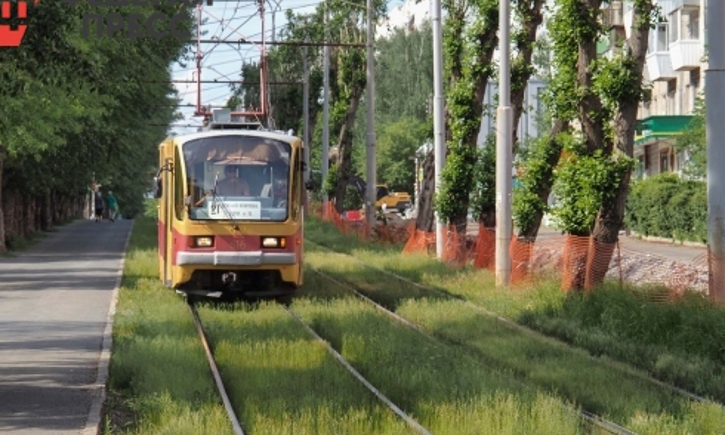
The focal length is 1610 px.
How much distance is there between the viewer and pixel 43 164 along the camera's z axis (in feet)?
170

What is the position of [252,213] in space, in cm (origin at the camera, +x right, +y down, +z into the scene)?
(-177, -6, 2595)

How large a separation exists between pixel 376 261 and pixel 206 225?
13.4 m

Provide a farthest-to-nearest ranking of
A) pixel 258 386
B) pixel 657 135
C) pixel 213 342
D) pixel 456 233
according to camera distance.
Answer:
pixel 657 135, pixel 456 233, pixel 213 342, pixel 258 386

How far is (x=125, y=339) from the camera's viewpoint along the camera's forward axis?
20108 millimetres

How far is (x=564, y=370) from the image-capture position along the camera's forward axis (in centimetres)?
1599

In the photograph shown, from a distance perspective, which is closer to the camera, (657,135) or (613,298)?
(613,298)

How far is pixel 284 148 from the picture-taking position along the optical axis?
86.1 feet

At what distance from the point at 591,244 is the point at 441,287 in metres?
4.67

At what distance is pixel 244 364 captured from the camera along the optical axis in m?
17.0

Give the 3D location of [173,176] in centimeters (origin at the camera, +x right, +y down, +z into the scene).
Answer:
(-307, -66, 2629)

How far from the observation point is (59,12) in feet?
57.3

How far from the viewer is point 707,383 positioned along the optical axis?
15.0 m

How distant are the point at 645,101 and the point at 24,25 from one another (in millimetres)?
11261

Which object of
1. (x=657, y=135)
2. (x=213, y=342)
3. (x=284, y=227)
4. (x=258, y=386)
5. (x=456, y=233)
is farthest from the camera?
(x=657, y=135)

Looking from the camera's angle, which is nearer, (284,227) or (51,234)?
(284,227)

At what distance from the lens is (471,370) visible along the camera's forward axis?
15566mm

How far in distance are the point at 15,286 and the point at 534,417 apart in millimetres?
22033

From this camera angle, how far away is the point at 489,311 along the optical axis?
78.6 feet

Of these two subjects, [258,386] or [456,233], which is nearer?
[258,386]

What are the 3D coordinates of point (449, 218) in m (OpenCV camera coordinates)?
(2.08, 0.02, 38.67)

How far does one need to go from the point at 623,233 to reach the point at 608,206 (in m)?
45.7

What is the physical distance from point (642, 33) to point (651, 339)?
287 inches
